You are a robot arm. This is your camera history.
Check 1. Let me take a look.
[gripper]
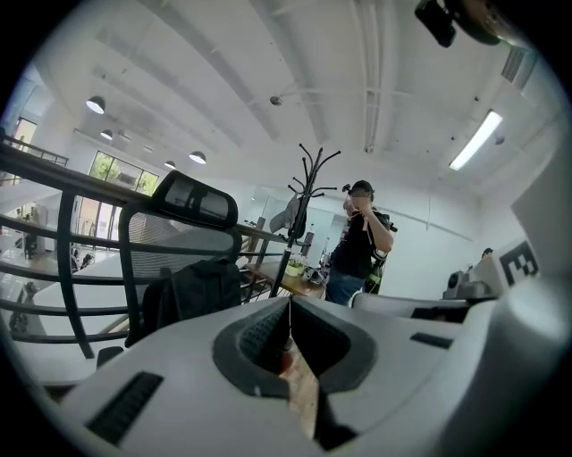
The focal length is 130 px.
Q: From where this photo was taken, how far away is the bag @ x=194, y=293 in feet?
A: The bag @ x=194, y=293 is at a depth of 0.9 feet.
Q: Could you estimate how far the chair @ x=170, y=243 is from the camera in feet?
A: The chair @ x=170, y=243 is at a depth of 1.3 feet.
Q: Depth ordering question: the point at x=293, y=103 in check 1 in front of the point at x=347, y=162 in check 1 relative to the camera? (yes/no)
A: yes
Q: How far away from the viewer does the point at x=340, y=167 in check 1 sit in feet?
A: The depth of the point at x=340, y=167 in check 1 is 9.0 feet.
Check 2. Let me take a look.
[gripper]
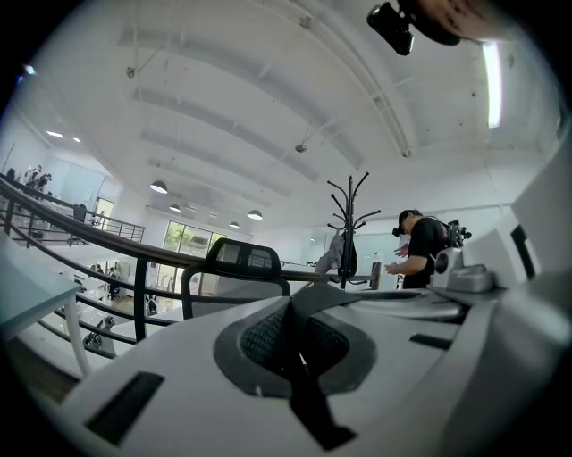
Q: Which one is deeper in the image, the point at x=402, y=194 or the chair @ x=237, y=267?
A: As for the chair @ x=237, y=267 and the point at x=402, y=194, the farther away is the point at x=402, y=194.
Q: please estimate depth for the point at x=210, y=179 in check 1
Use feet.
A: The point at x=210, y=179 in check 1 has a depth from the camera of 14.1 feet.
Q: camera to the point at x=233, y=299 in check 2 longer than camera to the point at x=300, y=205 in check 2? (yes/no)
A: no
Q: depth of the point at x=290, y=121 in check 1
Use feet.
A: The estimated depth of the point at x=290, y=121 in check 1 from the camera is 8.7 feet.
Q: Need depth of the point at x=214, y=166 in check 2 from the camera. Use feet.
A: The camera is separated from the point at x=214, y=166 in check 2 by 11.9 feet.
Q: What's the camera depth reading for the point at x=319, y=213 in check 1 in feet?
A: Along the camera's viewing axis, the point at x=319, y=213 in check 1 is 12.1 feet out.
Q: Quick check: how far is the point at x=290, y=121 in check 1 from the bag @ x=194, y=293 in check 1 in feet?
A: The direct distance between the point at x=290, y=121 in check 1 and the bag @ x=194, y=293 in check 1 works out to 11.7 feet.
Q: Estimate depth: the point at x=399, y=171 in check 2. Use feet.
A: As far as I can tell, the point at x=399, y=171 in check 2 is 7.0 feet from the camera.
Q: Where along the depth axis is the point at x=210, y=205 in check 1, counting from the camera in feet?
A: From the lens, the point at x=210, y=205 in check 1 is about 1.7 feet away.
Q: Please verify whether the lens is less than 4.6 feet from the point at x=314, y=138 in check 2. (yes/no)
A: no
